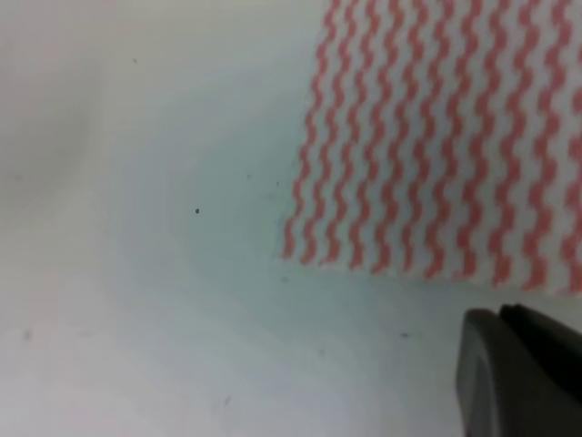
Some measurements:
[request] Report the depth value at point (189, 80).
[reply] 12.4 inches
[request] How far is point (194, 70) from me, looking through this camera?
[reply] 12.4 inches
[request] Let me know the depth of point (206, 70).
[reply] 12.2 inches
